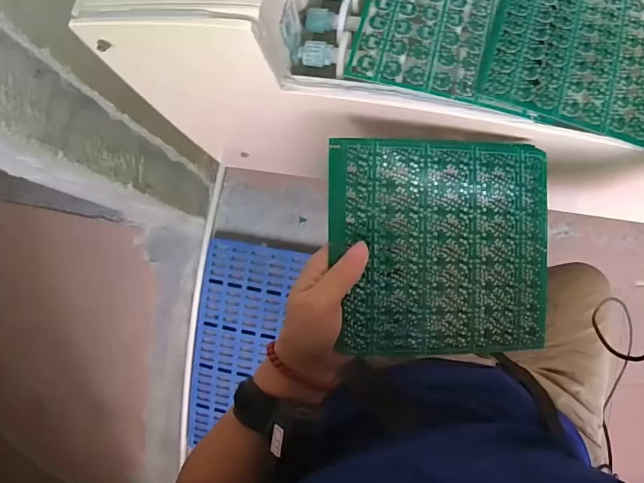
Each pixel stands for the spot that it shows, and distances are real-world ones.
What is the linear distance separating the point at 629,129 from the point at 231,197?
112.3cm

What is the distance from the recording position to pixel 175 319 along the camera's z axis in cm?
129.5

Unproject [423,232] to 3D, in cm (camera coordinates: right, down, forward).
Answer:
(7.6, -0.7, 34.5)

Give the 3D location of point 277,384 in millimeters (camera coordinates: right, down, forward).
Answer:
(-38, 114, 364)

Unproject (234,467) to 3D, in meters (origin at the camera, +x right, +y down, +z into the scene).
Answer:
(-0.078, 0.182, 0.346)

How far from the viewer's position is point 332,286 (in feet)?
1.114

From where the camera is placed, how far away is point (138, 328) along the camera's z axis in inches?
49.96

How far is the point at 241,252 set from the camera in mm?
1266

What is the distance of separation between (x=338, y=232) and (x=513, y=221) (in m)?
0.138

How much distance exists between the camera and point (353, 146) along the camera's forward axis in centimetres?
35.0

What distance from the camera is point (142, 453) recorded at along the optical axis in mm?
1235

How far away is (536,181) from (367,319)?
0.173 meters

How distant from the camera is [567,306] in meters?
0.618

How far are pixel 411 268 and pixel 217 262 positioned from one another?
3.252 feet

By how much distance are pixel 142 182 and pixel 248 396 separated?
0.645 m

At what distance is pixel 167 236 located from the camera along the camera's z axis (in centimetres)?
129.6

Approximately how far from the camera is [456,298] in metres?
0.346
